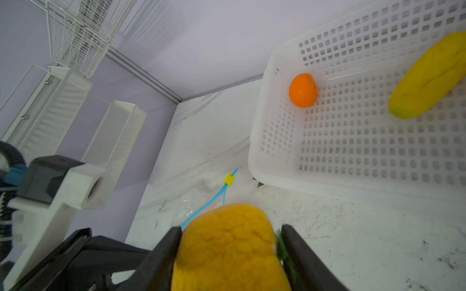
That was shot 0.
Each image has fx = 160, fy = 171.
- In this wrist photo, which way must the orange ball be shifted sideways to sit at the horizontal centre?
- left
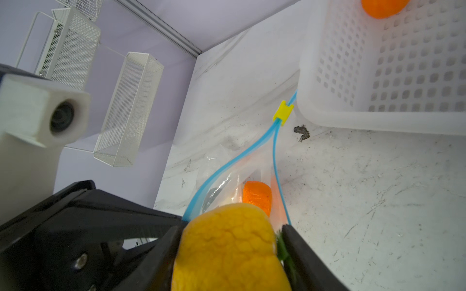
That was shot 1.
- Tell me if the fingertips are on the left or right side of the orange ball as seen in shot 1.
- left
